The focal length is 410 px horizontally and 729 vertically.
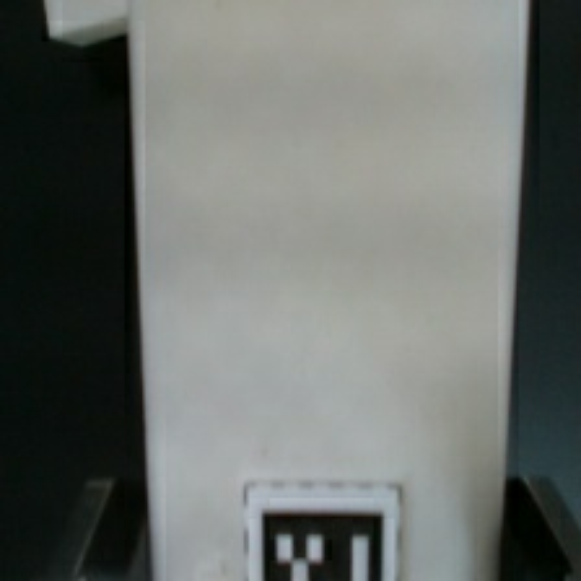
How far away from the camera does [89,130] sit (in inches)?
9.02

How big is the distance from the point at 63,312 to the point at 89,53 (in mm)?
87

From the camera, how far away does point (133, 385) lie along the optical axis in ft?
0.820

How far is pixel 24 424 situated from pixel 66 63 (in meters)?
0.128

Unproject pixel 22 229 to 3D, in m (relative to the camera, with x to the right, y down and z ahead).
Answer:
(-0.158, -0.018, 0.238)

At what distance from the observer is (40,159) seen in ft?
0.761

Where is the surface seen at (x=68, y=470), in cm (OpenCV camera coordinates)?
(-14.2, 6.5, 25.8)

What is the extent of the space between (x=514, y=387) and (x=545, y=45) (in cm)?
10.7

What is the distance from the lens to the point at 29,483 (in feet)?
0.852

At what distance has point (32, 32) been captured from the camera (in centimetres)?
22.2

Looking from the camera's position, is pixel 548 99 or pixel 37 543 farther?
pixel 37 543

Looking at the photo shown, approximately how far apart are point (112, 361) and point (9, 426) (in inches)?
2.85

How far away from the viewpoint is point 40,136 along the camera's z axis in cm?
23.0

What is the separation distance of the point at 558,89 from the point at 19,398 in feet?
1.067

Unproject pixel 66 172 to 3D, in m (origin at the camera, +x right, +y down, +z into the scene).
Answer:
(-0.129, -0.036, 0.232)

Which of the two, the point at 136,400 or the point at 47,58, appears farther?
the point at 136,400

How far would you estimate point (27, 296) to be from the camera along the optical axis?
243 millimetres

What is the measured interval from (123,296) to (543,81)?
0.793 feet

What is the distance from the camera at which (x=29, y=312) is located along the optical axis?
0.244 m

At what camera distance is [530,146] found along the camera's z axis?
0.221 m
